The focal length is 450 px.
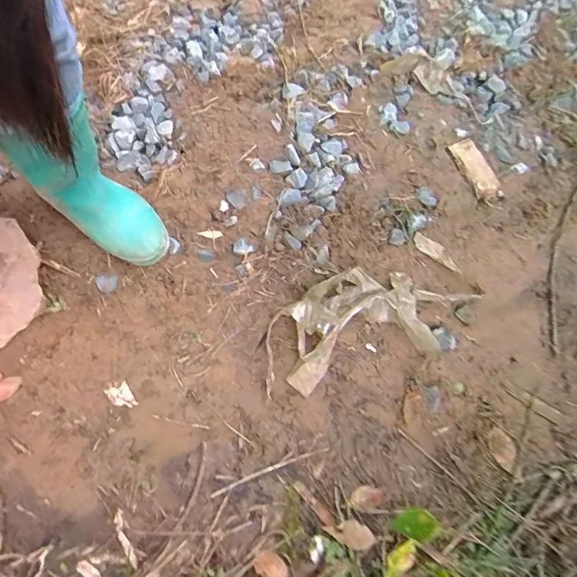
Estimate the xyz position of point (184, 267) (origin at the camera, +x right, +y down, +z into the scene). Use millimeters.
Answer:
(-161, -33, 694)

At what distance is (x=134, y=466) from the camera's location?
1.977 feet

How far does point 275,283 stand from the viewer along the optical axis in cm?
72.5

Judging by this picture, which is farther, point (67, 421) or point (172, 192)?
point (172, 192)

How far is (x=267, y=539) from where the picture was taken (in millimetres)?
585

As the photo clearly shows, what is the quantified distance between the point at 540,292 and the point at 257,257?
0.519 m

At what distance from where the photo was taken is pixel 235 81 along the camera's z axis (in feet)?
2.691

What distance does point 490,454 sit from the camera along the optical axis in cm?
69.6

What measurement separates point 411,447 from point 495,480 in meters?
0.124

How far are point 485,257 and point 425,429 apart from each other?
0.337 meters

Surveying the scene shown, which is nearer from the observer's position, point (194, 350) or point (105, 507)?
point (105, 507)

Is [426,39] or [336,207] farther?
[426,39]

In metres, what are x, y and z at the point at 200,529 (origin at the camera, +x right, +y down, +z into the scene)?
(-0.111, 0.300, 0.578)

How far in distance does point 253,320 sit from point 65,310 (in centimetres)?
27.6

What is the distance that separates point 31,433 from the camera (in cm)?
59.3

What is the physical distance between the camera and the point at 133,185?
71.8 cm

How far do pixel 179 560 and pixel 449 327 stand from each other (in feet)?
1.730

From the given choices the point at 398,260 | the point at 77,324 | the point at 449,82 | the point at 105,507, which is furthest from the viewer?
the point at 449,82

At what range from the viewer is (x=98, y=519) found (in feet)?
1.850

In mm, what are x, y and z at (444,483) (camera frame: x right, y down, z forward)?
(218, 274, 671)

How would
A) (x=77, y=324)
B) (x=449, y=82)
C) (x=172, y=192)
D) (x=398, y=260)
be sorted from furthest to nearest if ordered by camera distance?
(x=449, y=82), (x=398, y=260), (x=172, y=192), (x=77, y=324)

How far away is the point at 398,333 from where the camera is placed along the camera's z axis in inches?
29.61

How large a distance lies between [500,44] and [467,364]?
2.372ft
